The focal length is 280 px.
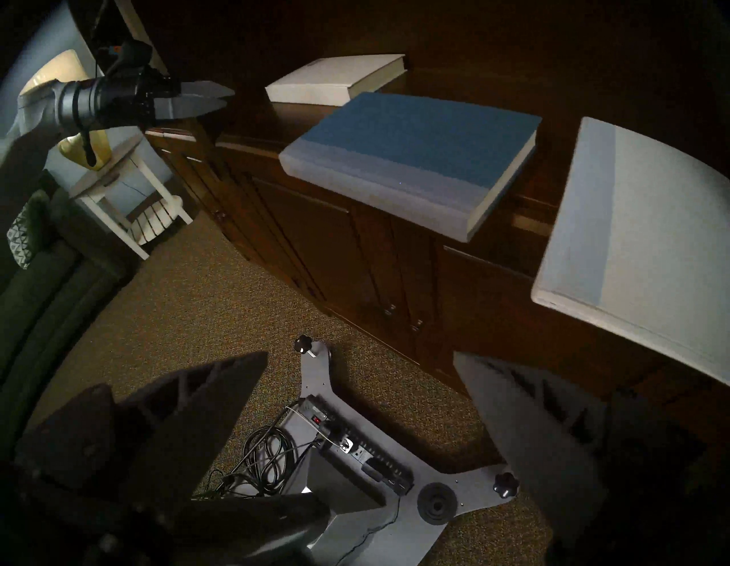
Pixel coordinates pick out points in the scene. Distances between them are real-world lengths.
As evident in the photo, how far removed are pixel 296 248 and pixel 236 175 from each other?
21.5 cm

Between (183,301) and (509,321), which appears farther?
(183,301)

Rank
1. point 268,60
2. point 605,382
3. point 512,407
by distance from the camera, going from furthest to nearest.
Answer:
1. point 268,60
2. point 605,382
3. point 512,407

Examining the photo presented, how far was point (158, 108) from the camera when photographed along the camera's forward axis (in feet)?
0.88

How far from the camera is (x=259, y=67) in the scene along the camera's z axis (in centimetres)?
52.2

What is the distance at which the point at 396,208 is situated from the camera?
244 millimetres

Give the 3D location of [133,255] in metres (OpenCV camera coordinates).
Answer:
(-1.646, -0.184, 1.810)

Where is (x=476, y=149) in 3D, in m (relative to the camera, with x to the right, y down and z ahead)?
(0.103, -0.117, 0.234)

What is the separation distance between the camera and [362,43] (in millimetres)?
482

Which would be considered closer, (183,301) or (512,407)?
(512,407)

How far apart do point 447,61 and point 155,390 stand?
1.870 feet

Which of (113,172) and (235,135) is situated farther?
(113,172)

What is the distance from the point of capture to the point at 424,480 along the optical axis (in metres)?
0.66

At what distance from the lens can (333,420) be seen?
2.532ft

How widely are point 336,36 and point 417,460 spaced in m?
1.01

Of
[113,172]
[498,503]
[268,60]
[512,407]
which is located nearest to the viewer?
[512,407]

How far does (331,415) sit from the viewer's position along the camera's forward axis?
0.80 metres

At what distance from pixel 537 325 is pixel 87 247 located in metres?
2.09

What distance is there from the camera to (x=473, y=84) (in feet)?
1.25

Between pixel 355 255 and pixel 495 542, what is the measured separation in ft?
2.73

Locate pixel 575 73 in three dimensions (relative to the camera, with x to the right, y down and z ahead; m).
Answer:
(0.305, -0.294, 0.309)

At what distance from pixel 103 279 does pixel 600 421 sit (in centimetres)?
218.7

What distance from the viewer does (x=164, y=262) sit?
1.65 m
